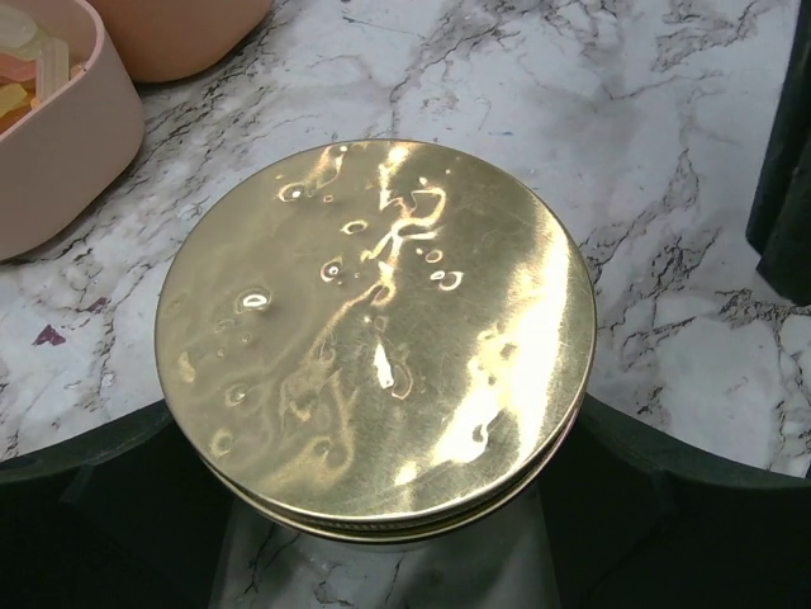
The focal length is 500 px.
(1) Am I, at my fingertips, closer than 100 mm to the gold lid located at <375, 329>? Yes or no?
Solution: yes
